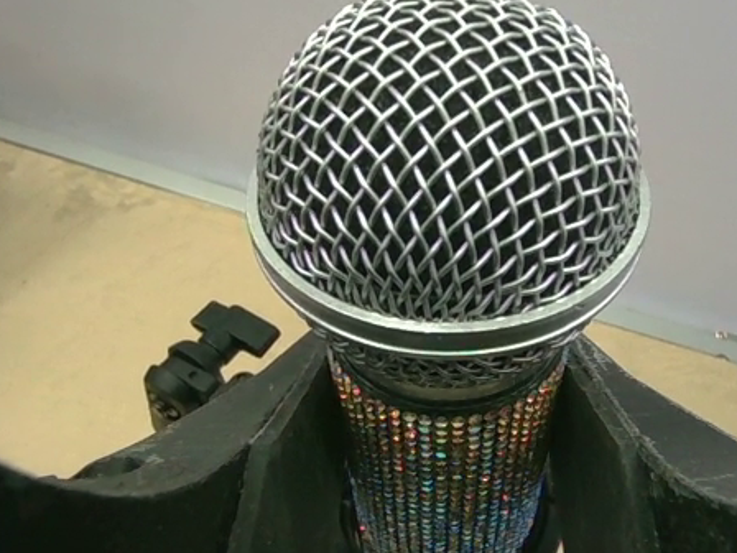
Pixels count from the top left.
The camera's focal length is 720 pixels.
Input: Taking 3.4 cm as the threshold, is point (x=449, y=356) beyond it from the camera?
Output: yes
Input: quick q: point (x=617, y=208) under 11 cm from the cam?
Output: yes
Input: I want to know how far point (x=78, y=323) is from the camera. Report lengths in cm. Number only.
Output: 55.0
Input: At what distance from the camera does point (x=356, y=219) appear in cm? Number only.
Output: 8.2
